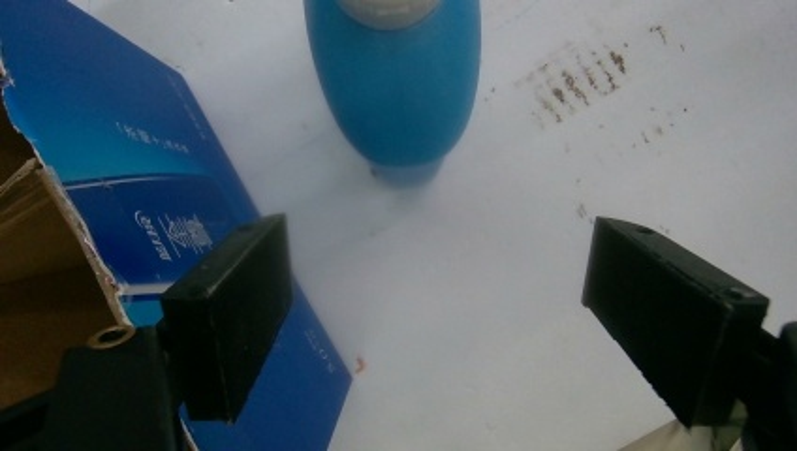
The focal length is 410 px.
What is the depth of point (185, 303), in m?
0.066
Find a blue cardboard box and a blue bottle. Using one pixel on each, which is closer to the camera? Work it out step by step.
Blue cardboard box: pixel (117, 160), depth ≈ 15.7 cm
Blue bottle: pixel (397, 47), depth ≈ 10.5 cm
Depths: 10.5 < 15.7
Closer to the camera: blue bottle
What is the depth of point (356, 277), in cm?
28.6
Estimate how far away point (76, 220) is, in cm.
12.2
